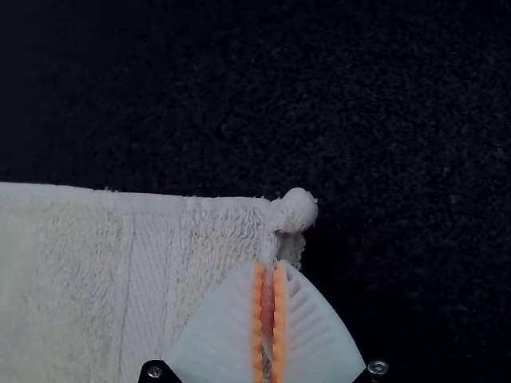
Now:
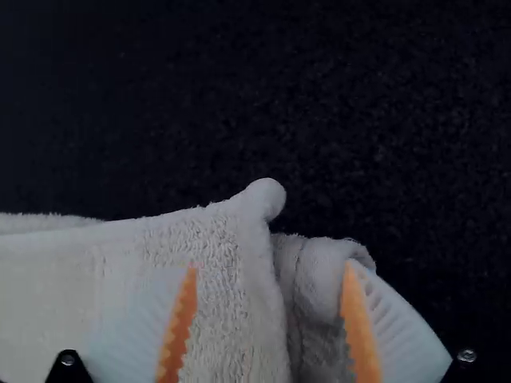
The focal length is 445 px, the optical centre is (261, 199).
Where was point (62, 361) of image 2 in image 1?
on the gripper
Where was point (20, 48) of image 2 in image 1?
out of view
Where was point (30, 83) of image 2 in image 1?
out of view
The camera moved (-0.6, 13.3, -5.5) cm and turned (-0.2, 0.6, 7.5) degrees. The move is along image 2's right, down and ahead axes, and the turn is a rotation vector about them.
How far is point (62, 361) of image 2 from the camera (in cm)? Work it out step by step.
In image 1: it moves with the camera, so can't triangulate
Estimated depth ~ 8.0 cm
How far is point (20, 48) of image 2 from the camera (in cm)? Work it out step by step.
In image 1: out of view, so can't triangulate
Estimated depth ~ 27.7 cm
